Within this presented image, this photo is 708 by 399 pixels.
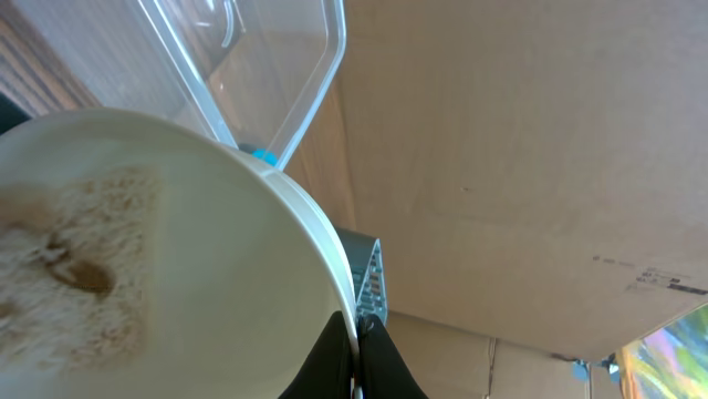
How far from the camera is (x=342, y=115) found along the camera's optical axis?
0.65m

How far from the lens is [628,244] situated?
701mm

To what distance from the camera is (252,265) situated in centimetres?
12.6

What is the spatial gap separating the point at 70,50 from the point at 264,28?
0.593 ft

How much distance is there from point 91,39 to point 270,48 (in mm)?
174

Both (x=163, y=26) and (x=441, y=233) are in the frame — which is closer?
(x=163, y=26)

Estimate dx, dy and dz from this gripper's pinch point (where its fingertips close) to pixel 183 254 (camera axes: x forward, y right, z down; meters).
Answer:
(0.034, -0.061, -0.014)

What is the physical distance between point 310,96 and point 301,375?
0.26m

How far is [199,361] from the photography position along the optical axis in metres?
0.14

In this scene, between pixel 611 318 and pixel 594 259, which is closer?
pixel 594 259

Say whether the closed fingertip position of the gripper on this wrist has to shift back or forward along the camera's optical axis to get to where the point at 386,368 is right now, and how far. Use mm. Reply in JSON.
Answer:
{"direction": "back", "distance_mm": 32}

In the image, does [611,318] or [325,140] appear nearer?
[325,140]

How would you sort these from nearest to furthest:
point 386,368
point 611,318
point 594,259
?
1. point 386,368
2. point 594,259
3. point 611,318

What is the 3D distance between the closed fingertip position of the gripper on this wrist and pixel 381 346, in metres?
0.02

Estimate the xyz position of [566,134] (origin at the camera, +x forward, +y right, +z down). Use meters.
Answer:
(0.550, 0.327, -0.101)

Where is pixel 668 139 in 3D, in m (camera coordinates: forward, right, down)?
(0.508, 0.448, -0.087)

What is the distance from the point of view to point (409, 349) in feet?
4.25

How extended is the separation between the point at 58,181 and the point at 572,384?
1.55m

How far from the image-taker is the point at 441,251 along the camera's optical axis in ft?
3.02

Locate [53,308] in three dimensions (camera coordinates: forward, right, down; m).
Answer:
(0.119, -0.101, 0.036)

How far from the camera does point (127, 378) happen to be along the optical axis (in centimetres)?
12.9

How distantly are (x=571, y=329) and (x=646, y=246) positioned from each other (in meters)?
0.47

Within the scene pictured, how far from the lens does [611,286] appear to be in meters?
0.83

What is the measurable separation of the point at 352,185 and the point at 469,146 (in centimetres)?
27.6

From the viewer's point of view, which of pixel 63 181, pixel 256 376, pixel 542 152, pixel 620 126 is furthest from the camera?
pixel 542 152

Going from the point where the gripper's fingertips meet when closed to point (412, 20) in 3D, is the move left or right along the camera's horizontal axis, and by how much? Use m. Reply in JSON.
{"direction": "right", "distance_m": 0.078}

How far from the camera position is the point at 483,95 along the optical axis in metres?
0.54
